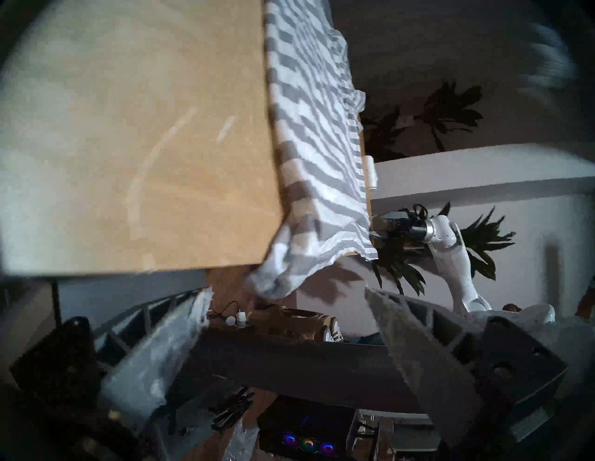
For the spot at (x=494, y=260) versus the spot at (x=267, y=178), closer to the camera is the spot at (x=267, y=178).
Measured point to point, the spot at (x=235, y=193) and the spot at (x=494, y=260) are 1916 millimetres apart.
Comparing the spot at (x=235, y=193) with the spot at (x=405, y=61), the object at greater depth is the spot at (x=405, y=61).
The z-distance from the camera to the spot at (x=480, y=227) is 1213 millimetres.
